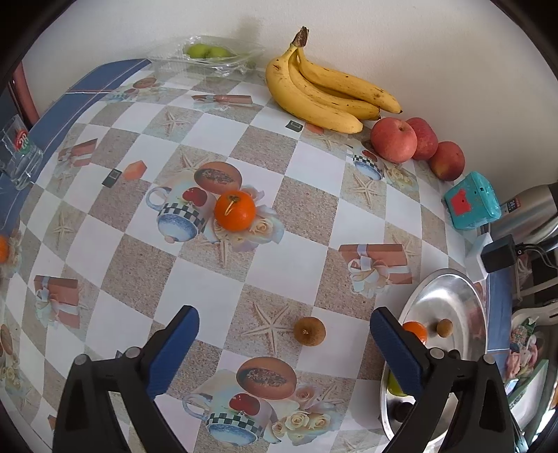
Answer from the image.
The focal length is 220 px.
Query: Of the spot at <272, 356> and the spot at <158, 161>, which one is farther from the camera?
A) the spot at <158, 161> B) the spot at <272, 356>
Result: A
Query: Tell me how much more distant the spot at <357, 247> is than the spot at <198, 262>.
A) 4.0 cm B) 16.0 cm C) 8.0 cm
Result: A
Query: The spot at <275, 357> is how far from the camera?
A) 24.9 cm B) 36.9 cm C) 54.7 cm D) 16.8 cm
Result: D
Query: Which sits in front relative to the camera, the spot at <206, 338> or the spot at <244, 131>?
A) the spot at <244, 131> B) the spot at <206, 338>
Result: B
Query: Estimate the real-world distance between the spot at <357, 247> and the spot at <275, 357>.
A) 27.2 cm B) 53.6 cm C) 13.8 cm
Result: C
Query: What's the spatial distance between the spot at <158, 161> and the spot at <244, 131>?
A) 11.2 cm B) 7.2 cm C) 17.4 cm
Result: A
